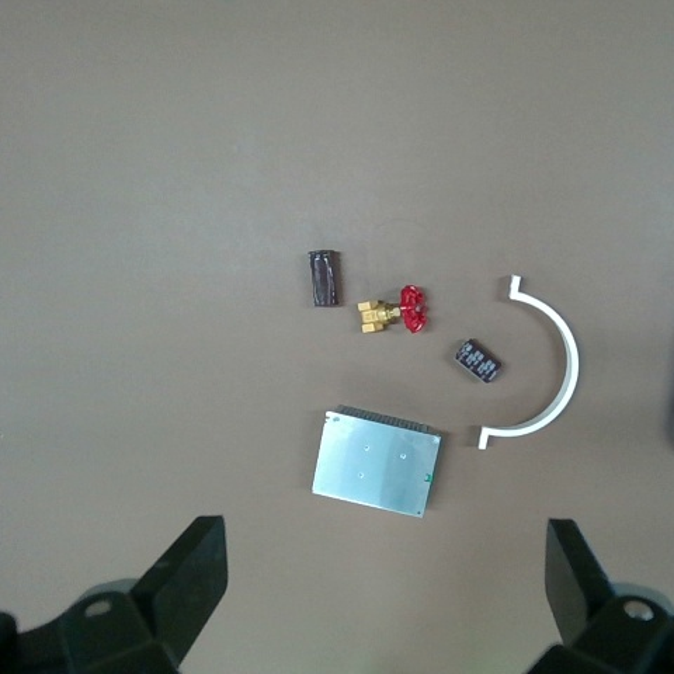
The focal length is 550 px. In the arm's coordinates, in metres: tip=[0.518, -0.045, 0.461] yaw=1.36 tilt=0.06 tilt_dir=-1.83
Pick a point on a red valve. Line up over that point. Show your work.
Red valve: pixel (413, 308)
Spot straight below the gripper: (434, 362)
Error right in the picture ~ -0.021 m
Error up in the picture ~ 0.063 m
Picture right, in the arm's axes = (cos(yaw), sin(yaw)) = (cos(1.36), sin(1.36)) = (0.209, 0.978)
Picture up, in the arm's axes = (-sin(yaw), cos(yaw)) = (-0.978, 0.209)
Move = error right * picture right + error up * picture up = -0.021 * (0.209, 0.978) + 0.063 * (-0.978, 0.209) = (-0.066, -0.007) m
Goal = tip + move = (0.518, -0.045) + (-0.066, -0.007) = (0.452, -0.052) m
Distance to move = sqrt((-0.066)**2 + (-0.007)**2) = 0.066 m
Lined up before moving (within 0.02 m)? 0.066 >= 0.02, so no
